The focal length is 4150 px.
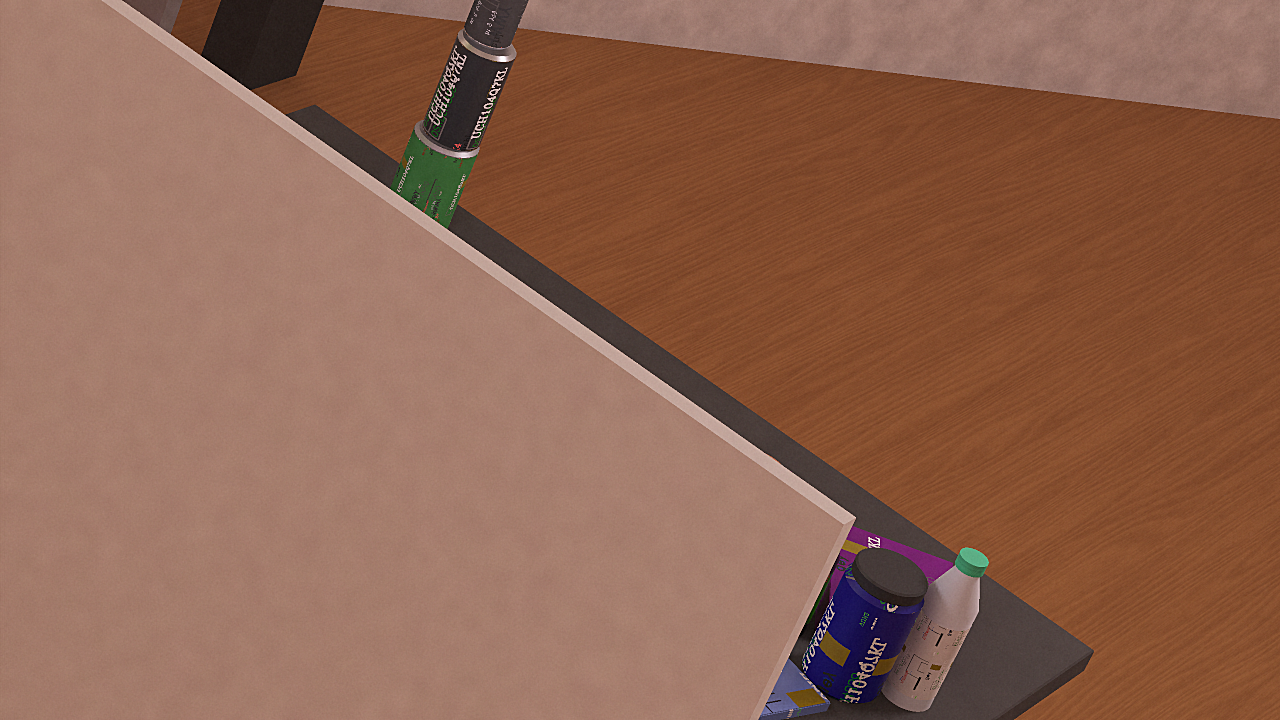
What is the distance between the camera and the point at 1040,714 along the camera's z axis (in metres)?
5.525

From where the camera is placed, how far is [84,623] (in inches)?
147.30

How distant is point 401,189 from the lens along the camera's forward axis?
4.465 metres

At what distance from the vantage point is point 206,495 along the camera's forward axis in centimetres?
362.5

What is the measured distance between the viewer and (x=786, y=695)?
3.979 m

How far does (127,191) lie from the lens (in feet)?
11.765

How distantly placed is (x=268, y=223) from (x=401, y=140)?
2.702 metres

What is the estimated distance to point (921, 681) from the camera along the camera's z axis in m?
4.040

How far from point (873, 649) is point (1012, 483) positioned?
2060mm

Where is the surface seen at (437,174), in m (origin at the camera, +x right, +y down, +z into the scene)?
(-0.217, -0.198, 4.441)

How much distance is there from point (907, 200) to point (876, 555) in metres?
2.710

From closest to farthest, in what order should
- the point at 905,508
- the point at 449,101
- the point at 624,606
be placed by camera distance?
the point at 624,606 → the point at 449,101 → the point at 905,508

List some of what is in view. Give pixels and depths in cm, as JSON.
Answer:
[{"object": "jar", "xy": [865, 625], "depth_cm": 397.5}]

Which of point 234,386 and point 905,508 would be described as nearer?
point 234,386

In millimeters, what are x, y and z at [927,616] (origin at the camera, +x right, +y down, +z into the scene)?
(278, 248, 4012)

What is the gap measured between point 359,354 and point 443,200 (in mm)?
982

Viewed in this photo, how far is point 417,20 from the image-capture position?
21.515 feet

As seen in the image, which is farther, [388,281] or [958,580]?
[958,580]
